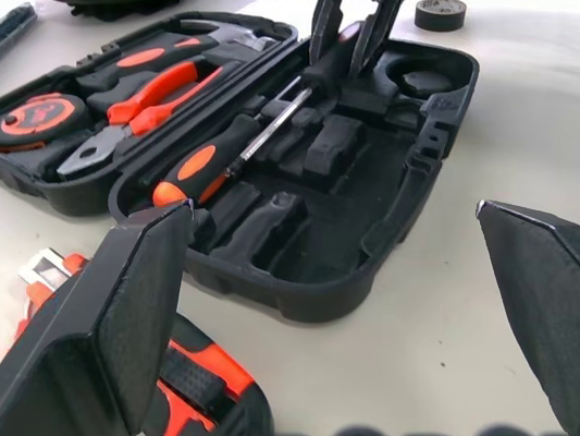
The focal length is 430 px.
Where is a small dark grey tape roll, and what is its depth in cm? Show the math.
Location: (439, 14)
Edges: (416, 14), (465, 14)
Span in pixels = 465 - 416 = 49 px
Physical span: about 4.6 cm
Distance from the camera = focal length * physical span / span in pixels = 430 * 4.6 / 49 = 40.4 cm
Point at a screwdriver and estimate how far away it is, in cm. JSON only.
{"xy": [211, 164], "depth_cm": 22.8}
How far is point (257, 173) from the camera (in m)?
0.243
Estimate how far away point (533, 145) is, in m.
0.264
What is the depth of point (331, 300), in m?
0.165
